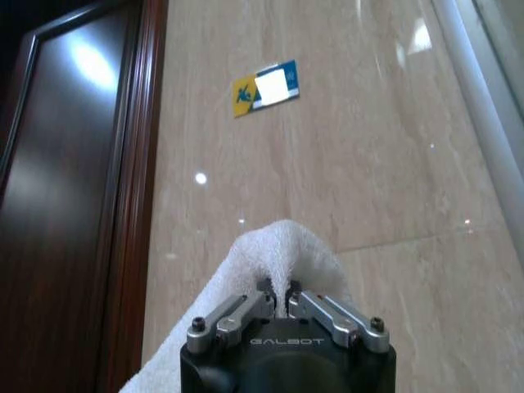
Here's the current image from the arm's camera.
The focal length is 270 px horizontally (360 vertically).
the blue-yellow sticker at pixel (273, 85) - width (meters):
0.059
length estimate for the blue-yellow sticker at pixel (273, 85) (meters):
0.121
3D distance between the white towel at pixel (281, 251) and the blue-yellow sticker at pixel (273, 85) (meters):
0.335
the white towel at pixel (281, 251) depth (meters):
0.195
